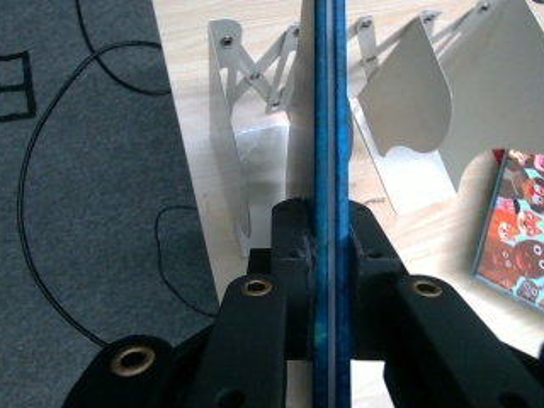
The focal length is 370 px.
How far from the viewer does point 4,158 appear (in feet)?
3.198

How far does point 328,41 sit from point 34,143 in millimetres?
1110

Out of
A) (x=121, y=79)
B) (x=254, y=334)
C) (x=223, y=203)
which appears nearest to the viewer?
(x=254, y=334)

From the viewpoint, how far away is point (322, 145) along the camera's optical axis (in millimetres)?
90

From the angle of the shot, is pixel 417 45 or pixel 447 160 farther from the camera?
pixel 447 160

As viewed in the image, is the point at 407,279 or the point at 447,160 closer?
the point at 407,279

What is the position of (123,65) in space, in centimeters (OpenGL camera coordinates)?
(-42.9, 40.2, -108.1)

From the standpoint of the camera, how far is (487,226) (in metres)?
0.390

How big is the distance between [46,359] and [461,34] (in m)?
1.035

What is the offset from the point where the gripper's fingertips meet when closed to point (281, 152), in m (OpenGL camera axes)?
(-0.003, 0.064, -0.292)

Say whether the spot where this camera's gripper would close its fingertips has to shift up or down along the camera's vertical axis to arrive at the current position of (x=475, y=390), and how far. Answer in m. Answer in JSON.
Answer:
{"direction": "down", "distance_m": 0.017}

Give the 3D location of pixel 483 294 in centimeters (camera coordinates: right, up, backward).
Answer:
(23.7, -10.2, -40.3)

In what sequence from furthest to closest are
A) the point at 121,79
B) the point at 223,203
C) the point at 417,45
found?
the point at 121,79, the point at 223,203, the point at 417,45

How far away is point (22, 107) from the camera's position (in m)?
1.012

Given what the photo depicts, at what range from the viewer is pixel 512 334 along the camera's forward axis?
39.6 centimetres

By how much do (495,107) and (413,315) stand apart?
1.160 ft

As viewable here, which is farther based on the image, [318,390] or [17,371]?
[17,371]

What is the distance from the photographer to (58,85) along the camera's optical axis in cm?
103.9

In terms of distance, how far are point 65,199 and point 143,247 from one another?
23.6cm

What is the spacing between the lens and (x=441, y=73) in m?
0.280

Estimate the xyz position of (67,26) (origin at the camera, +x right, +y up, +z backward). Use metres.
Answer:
(-0.592, 0.515, -1.084)

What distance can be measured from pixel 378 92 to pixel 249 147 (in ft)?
0.478

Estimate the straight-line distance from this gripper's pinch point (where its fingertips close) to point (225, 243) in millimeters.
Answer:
267

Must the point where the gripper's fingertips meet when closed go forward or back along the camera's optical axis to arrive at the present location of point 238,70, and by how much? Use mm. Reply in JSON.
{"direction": "forward", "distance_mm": 188}

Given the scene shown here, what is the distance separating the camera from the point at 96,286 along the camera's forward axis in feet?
3.067

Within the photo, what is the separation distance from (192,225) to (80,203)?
0.959 feet

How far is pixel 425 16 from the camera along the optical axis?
293 millimetres
